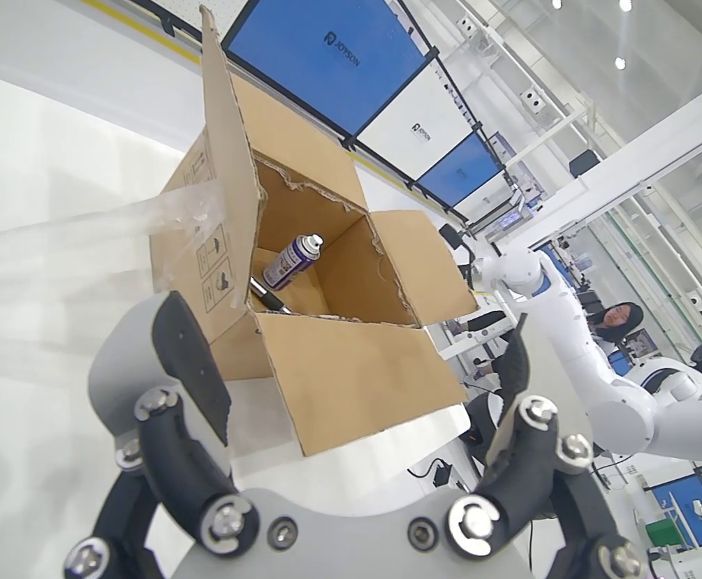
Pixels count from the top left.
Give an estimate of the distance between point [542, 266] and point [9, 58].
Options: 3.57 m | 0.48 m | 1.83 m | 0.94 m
1.83 m
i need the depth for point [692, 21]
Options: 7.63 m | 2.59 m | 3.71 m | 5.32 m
3.71 m
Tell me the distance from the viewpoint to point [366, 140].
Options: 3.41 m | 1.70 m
3.41 m
